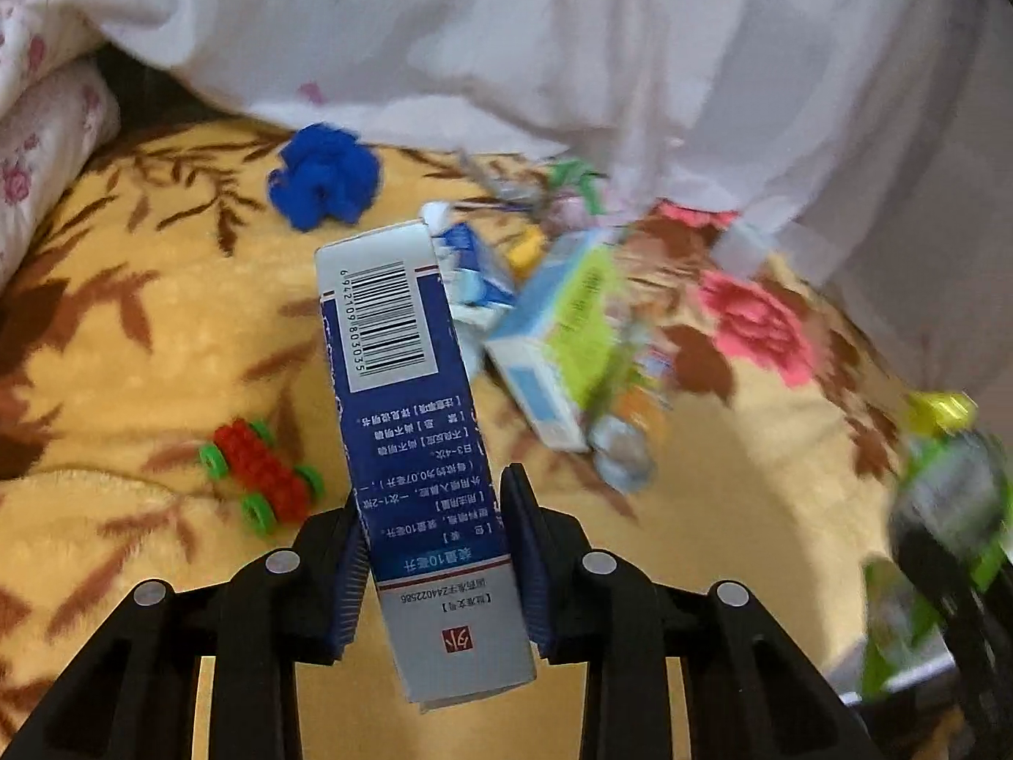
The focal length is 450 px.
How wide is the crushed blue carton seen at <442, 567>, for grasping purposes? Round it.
About 3 cm, judging by the image.
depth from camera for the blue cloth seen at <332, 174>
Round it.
Maybe 32 cm.
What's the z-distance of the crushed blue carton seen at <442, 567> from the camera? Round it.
Somewhere near 9 cm.
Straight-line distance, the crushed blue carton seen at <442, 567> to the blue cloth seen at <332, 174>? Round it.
About 31 cm, straight-line.
